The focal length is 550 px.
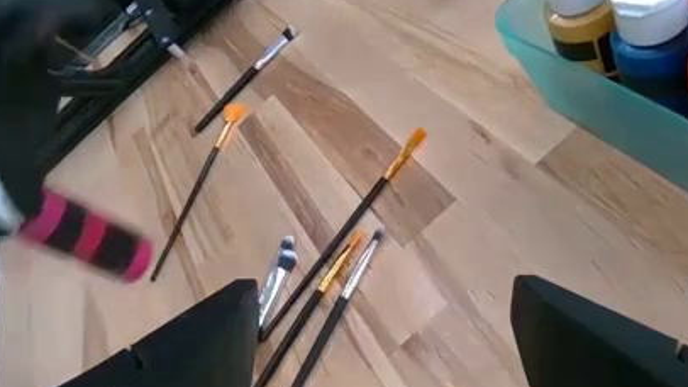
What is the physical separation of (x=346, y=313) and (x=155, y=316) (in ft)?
0.568

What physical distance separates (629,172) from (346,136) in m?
0.196

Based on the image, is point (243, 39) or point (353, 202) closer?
point (353, 202)

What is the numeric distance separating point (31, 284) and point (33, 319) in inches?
2.10

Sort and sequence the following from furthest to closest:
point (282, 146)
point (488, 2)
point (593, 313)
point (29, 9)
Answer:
1. point (282, 146)
2. point (488, 2)
3. point (29, 9)
4. point (593, 313)

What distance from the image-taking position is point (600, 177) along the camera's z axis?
0.284 metres

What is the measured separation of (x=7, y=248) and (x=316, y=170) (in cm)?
42.6

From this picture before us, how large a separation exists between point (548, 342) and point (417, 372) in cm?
19.9

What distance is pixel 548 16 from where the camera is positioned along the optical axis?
0.254 meters

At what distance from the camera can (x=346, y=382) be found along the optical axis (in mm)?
296

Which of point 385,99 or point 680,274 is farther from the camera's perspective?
point 385,99

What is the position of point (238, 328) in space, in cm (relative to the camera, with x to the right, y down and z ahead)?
(-1.7, 2.2, 8.8)

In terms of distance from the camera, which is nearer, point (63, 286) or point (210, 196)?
point (210, 196)

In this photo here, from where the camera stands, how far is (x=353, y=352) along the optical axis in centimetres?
30.4

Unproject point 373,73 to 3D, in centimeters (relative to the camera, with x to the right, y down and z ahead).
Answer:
(2.3, -9.4, 43.3)

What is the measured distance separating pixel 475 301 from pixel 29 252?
50.4 centimetres

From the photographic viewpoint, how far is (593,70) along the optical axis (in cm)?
25.9

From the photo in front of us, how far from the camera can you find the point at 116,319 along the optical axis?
1.431ft

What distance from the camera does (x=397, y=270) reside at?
0.319 metres

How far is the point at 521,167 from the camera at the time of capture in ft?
1.029

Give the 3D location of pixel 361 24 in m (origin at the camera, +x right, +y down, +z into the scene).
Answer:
(0.016, -0.147, 0.479)

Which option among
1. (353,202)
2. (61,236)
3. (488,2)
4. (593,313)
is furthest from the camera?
(488,2)

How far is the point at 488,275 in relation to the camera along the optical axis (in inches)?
11.28
